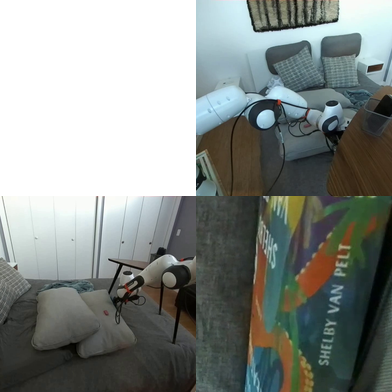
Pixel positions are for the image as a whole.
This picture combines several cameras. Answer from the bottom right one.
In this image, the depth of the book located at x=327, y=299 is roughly 17.4 centimetres.
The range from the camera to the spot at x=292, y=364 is 19.6 centimetres.
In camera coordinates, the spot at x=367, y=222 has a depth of 15.8 centimetres.
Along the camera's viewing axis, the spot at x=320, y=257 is 16.6 centimetres out.
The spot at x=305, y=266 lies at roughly 17.3 centimetres from the camera.
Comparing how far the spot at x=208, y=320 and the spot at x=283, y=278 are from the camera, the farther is the spot at x=208, y=320.
